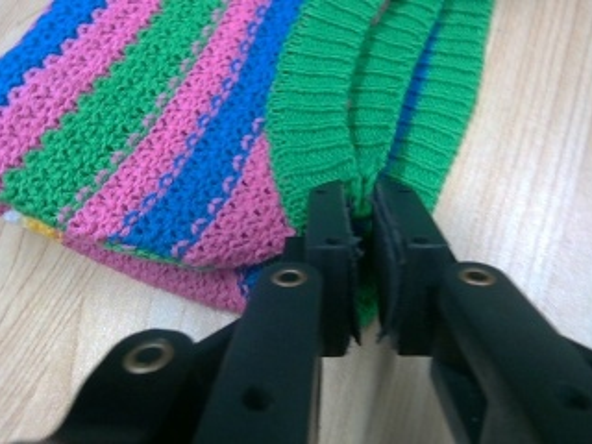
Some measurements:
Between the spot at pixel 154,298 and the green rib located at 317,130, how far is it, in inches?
roughly 2.6 in
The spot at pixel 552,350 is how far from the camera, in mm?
54 mm or so.
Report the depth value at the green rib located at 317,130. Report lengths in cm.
10.0 cm from the camera.
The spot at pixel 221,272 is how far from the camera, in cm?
9.6 cm from the camera.
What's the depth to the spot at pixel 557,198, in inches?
The depth is 4.1 in.
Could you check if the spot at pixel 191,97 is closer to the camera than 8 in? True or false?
true
